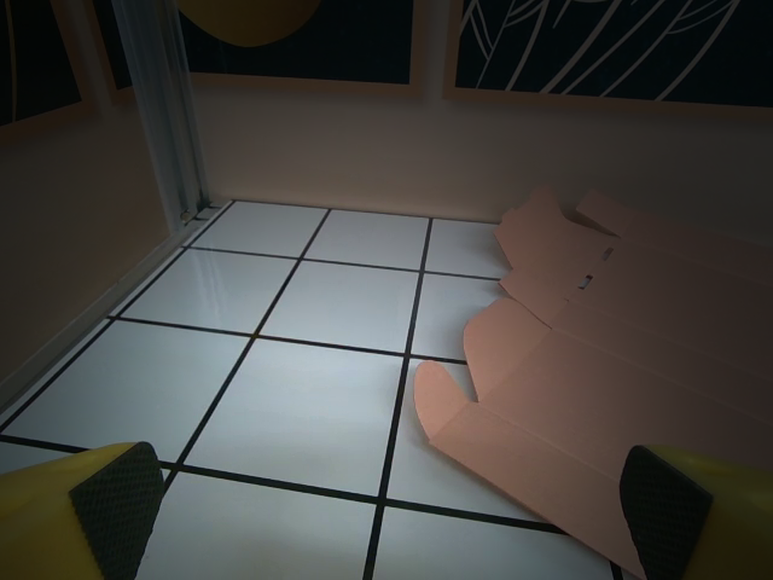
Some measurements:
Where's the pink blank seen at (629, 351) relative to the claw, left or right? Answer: Right
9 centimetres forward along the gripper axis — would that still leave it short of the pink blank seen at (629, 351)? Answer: Yep
